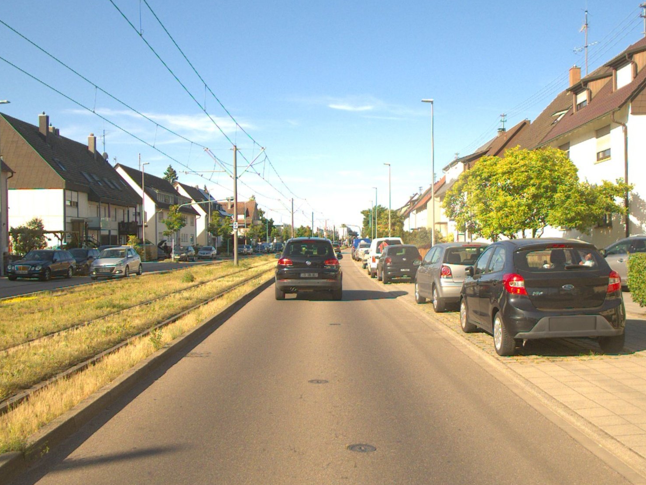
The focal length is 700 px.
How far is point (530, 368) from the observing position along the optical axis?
842cm

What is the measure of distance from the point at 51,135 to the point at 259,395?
234ft

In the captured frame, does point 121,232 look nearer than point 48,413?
No

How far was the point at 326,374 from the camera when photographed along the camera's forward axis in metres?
8.30

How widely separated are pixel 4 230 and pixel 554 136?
1483 inches

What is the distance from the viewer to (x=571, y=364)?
8479mm

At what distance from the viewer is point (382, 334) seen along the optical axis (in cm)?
1165

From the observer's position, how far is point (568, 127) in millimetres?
32940

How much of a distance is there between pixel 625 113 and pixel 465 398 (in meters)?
24.0

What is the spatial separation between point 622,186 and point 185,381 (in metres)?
22.7

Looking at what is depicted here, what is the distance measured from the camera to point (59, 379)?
743 cm

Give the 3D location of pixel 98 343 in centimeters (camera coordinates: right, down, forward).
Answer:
(-327, 140, 1034)

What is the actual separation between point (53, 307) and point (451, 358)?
31.9 feet

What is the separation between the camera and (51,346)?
9795 millimetres

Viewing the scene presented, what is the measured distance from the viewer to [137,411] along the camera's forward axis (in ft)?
21.5

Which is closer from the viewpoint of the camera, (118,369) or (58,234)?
(118,369)

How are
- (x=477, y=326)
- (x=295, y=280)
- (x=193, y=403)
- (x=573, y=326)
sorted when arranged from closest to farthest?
1. (x=193, y=403)
2. (x=573, y=326)
3. (x=477, y=326)
4. (x=295, y=280)

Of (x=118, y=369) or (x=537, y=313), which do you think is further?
(x=537, y=313)

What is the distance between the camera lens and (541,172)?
26.4 m

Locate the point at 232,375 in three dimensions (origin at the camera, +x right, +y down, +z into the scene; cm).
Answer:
(-105, 148, 828)

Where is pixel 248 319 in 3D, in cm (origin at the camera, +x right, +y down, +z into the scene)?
(-149, 147, 1421)

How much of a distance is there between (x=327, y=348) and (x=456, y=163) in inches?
2388

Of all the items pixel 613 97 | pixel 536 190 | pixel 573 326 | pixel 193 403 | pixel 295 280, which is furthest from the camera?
pixel 613 97
